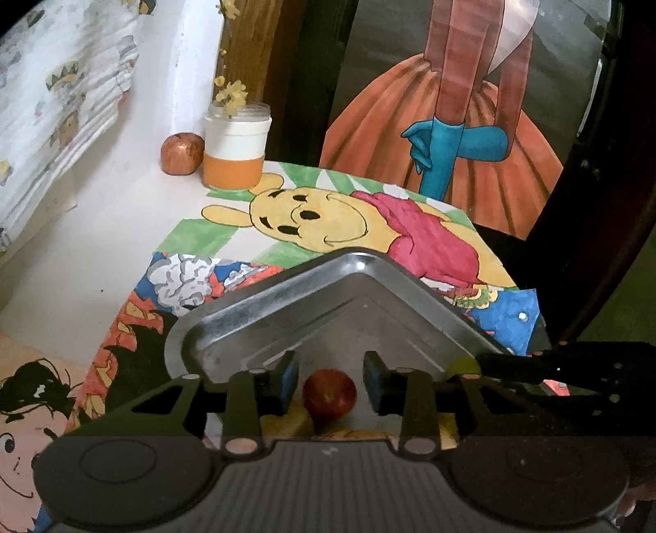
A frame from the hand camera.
**Which would the camera see as farther away: the brown fruit at column 181, row 154 or the red fruit at column 329, row 391?
(A) the red fruit
(B) the brown fruit**
B

**Planning a pinch grasp: is the red fruit at column 329, row 391 narrower than the 4 centimetres finger gap?
(A) No
(B) Yes**
B

